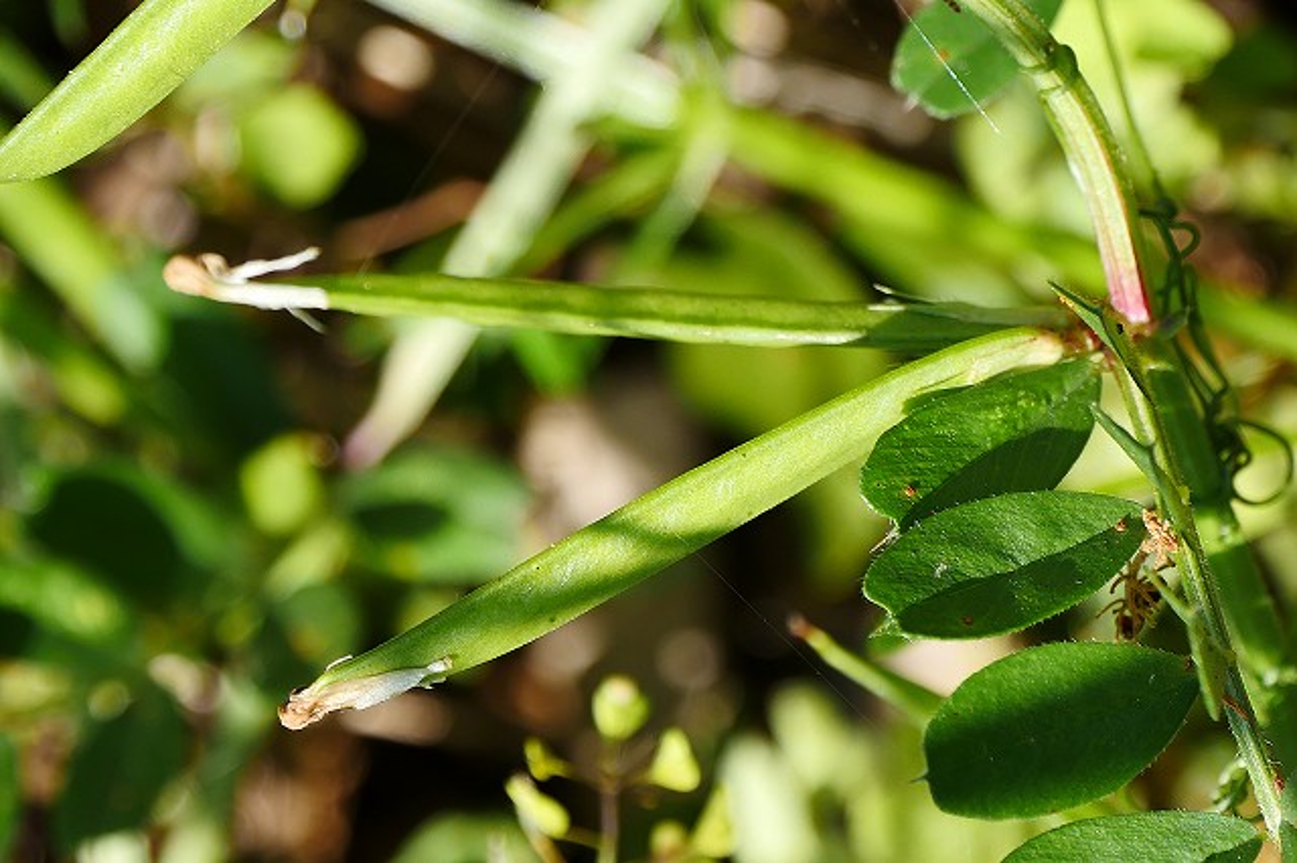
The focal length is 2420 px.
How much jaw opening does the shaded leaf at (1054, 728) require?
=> 1 cm
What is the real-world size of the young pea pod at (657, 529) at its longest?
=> 5 cm
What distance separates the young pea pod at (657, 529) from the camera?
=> 13 cm
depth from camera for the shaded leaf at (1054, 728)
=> 13 cm
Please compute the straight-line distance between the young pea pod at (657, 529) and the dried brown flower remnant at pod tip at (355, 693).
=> 2 cm
